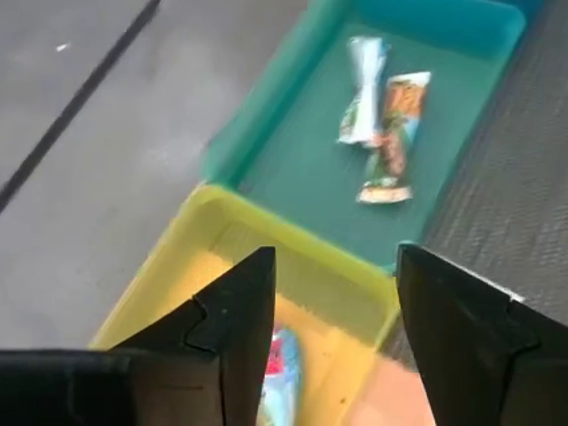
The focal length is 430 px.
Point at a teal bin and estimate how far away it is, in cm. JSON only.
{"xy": [277, 160], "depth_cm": 42.3}
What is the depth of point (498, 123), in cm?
39.7
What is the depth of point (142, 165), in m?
1.47
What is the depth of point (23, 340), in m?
1.29
